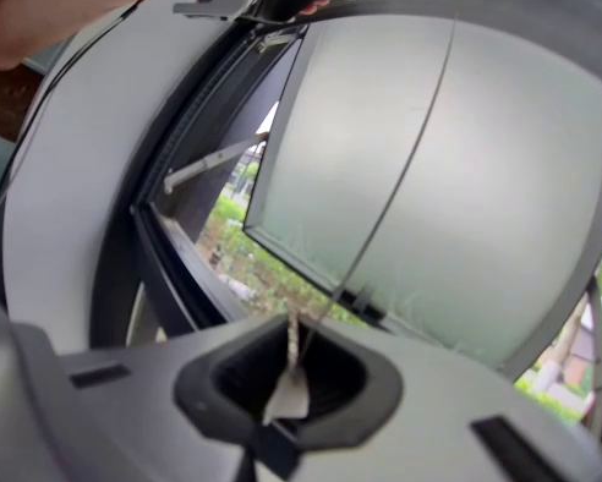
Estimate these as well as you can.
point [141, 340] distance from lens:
48.4 cm
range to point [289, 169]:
48.9 cm
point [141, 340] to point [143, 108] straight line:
71.5 cm
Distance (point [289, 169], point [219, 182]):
21.8 cm
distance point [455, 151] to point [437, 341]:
38.9 cm
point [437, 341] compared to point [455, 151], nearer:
point [455, 151]
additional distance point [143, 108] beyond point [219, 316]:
8.2 cm
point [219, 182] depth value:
51.0 cm
